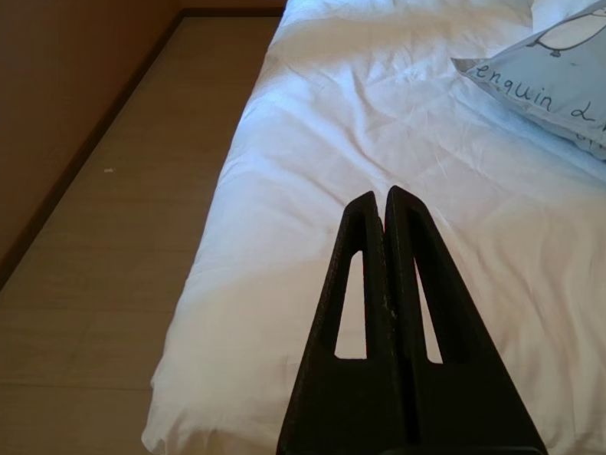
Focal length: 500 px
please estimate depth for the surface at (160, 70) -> 213.2 centimeters
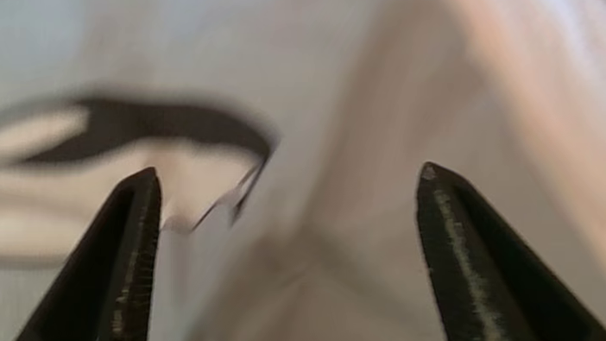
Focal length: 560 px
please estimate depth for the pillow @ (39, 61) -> 18.2 centimeters
